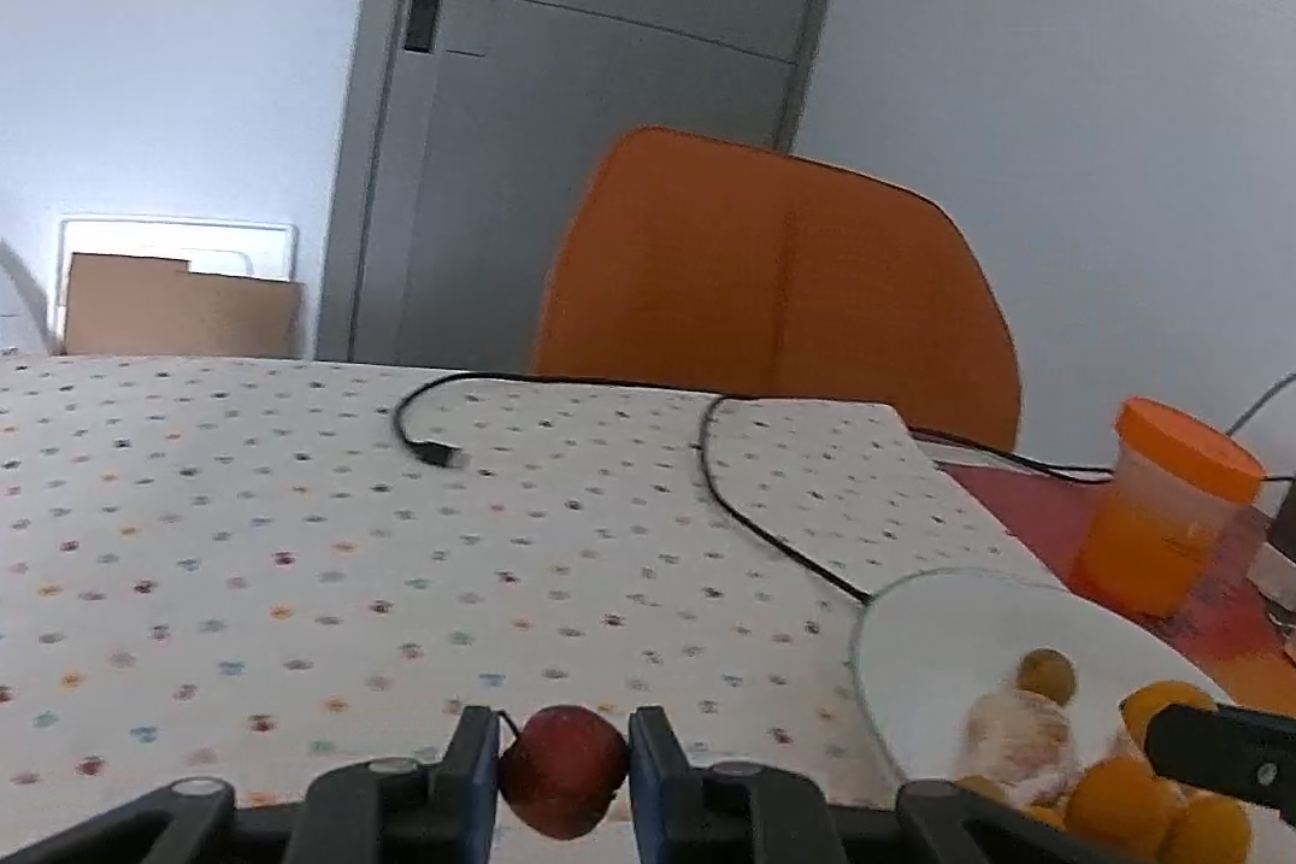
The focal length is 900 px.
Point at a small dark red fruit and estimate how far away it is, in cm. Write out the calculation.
Position in the image: (561, 774)
Endpoints: (516, 738), (610, 802)
Size in pixels = √((610 - 516)² + (802 - 738)²) = 114 px
Actual size ≈ 1.7 cm
Depth = focal length · actual size / size in pixels = 900 · 1.7 / 114 = 13.4 cm
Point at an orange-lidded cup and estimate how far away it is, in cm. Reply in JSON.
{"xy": [1183, 480], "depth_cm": 41.9}
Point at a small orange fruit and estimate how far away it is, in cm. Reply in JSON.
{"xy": [1211, 839], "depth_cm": 23.7}
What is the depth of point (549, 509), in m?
0.41
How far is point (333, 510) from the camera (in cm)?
37.6
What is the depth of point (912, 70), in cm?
132.5
